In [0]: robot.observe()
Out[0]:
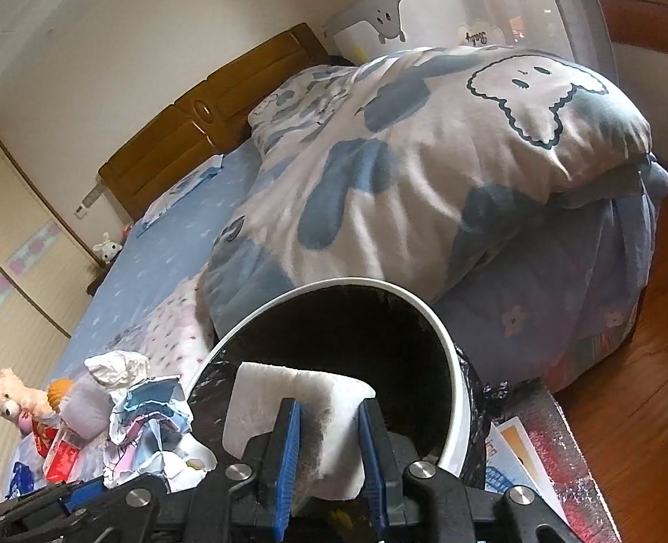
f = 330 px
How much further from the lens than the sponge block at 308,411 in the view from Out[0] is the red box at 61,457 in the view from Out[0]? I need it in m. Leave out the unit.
0.16
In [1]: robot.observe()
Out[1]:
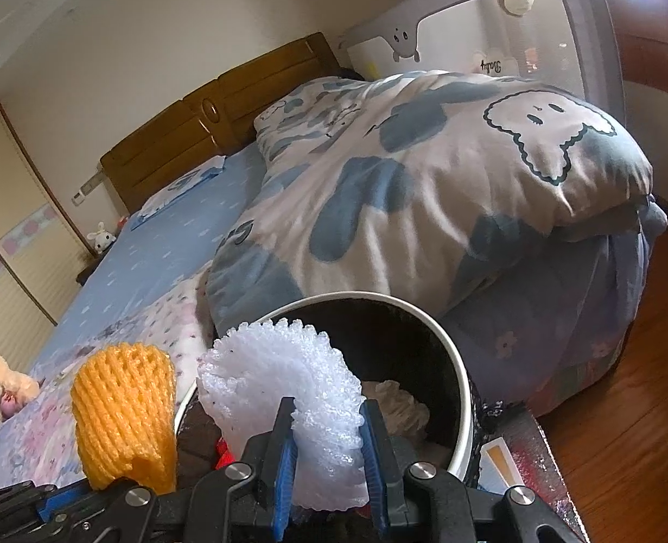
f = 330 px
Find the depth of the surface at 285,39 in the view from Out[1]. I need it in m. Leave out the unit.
1.87
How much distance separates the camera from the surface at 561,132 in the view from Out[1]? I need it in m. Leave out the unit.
0.28
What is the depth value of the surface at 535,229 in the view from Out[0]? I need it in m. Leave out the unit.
0.35
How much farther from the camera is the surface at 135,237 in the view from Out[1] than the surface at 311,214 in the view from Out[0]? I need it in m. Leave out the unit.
1.24
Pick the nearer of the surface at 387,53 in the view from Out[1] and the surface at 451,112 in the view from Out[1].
surface at 451,112 in the view from Out[1]
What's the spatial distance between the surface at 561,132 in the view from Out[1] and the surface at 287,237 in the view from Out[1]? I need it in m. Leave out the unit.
0.33
